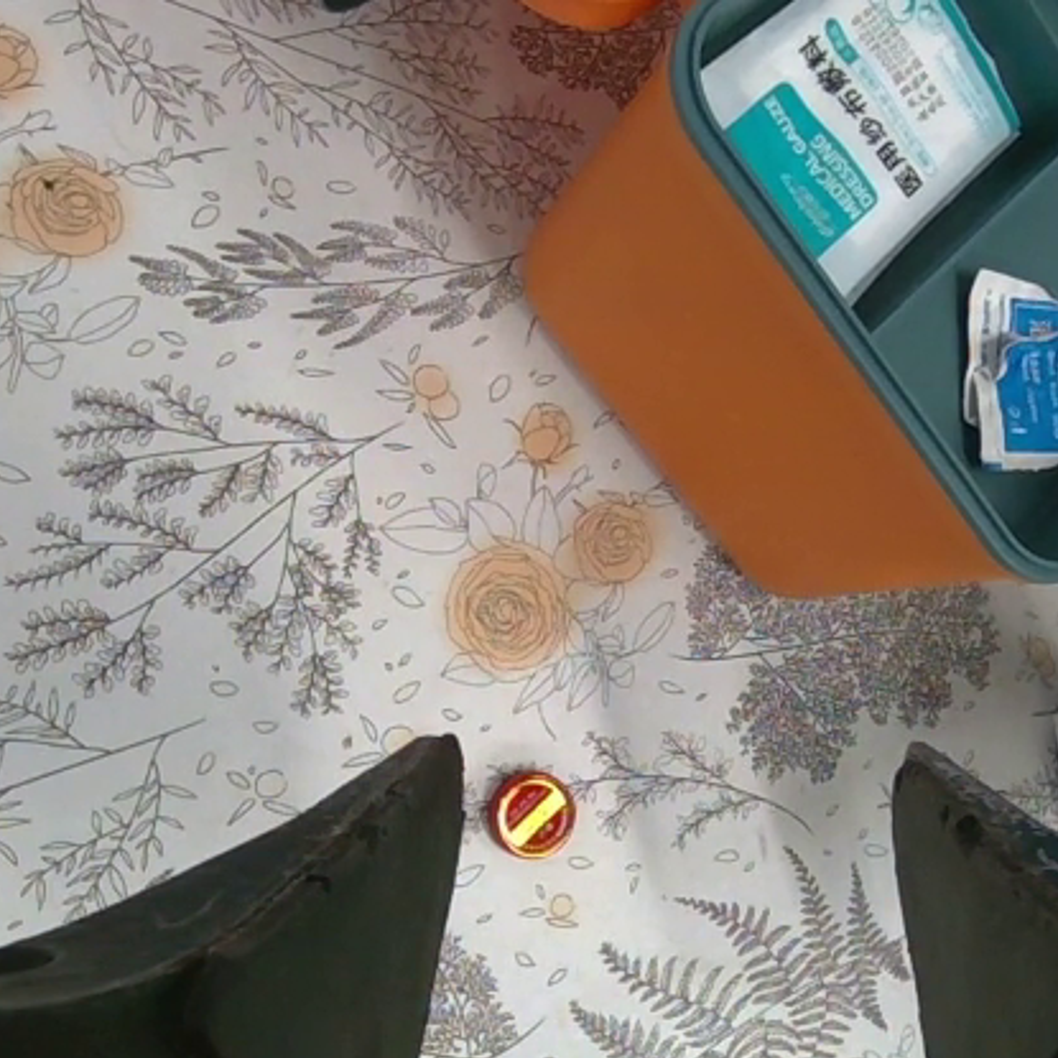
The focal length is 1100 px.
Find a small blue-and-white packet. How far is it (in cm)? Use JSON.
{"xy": [1043, 350], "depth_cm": 28.5}
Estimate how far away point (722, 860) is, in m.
0.364
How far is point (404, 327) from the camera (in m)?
0.326
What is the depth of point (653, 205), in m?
0.257
